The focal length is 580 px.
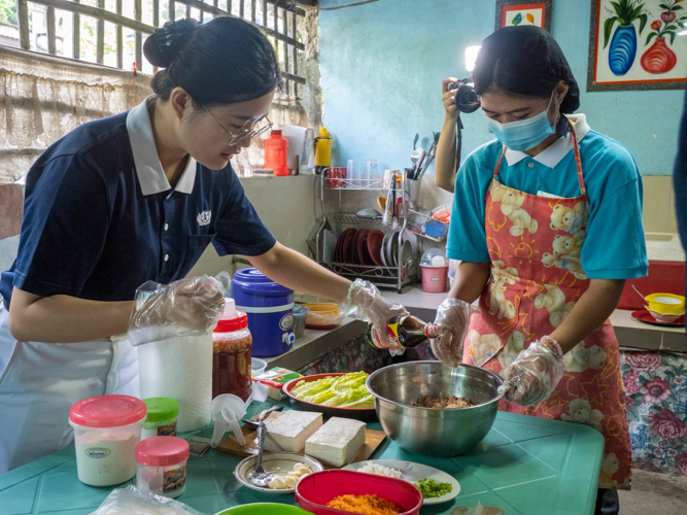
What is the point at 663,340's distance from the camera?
2.68m

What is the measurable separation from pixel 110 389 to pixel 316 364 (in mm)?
1382

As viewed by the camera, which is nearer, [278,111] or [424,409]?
[424,409]

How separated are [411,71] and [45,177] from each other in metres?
2.88

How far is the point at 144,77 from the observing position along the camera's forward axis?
261 centimetres

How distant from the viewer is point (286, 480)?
3.65 ft

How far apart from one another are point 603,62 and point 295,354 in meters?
2.40

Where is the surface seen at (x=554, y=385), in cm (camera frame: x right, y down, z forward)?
(53, 32, 144)

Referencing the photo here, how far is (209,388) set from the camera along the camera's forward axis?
54.9 inches

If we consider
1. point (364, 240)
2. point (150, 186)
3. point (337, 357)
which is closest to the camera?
point (150, 186)

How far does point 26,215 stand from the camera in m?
1.22

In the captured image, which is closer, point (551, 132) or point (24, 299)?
point (24, 299)

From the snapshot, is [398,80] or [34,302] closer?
[34,302]

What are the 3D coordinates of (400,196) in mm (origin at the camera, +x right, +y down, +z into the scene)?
(350, -379, 3553)

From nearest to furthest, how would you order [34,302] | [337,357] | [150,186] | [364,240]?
1. [34,302]
2. [150,186]
3. [337,357]
4. [364,240]

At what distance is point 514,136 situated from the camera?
1.64 meters

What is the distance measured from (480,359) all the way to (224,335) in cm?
82

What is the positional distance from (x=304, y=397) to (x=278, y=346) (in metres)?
0.92

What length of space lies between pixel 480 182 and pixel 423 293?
1.76m

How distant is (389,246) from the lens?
11.4 ft

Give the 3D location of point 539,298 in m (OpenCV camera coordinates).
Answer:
(0.57, 0.12, 1.68)

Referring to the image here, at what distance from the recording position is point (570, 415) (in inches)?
64.3

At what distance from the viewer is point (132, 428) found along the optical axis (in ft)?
3.65
